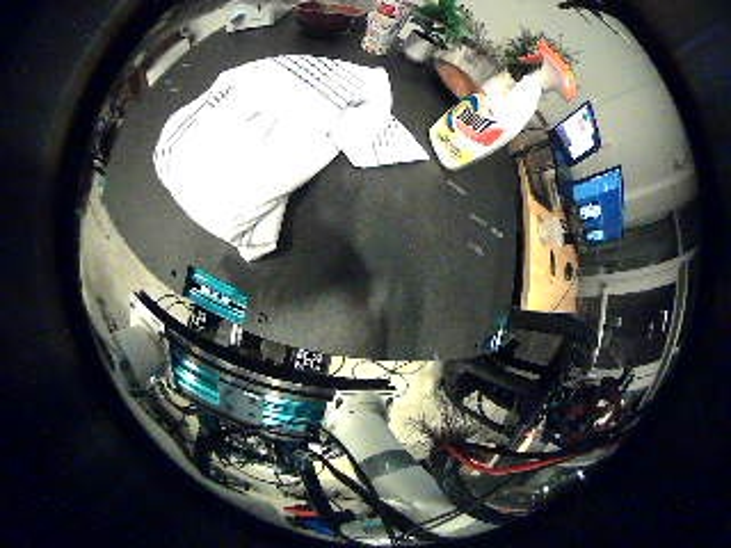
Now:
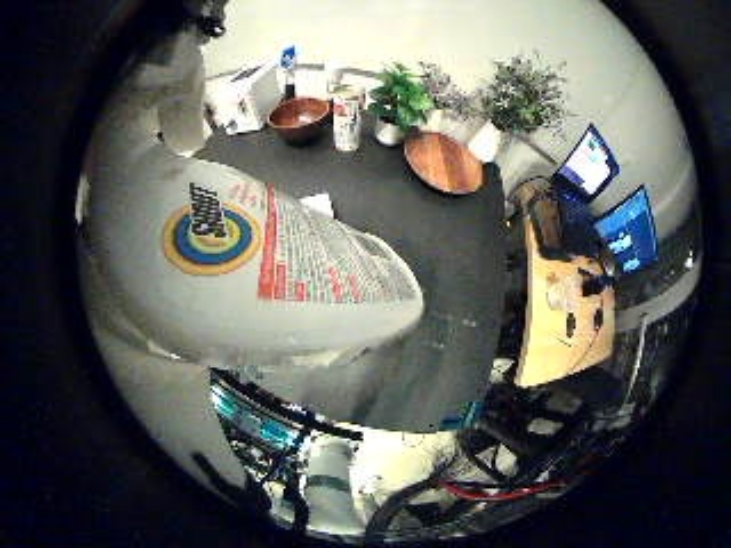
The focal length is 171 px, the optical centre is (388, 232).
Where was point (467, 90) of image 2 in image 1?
[490, 41]
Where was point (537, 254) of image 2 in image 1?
[530, 195]
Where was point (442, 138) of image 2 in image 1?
[461, 71]
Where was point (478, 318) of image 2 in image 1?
[504, 230]
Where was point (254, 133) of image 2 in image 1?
[265, 28]
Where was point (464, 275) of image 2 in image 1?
[489, 187]
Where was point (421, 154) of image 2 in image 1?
[453, 77]
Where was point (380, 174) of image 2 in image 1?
[410, 80]
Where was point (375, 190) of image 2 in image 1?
[409, 90]
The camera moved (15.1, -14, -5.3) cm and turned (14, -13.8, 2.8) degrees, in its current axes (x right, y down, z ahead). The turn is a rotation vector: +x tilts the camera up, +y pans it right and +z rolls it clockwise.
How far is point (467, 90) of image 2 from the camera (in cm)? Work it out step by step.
Match in image 1: (490, 41)
Lens distortion: too large to triangulate
Estimated depth ≈ 42.7 cm
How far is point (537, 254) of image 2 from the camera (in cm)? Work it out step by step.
Match in image 1: (530, 195)
Lens distortion: too large to triangulate
Estimated depth ≈ 47.3 cm
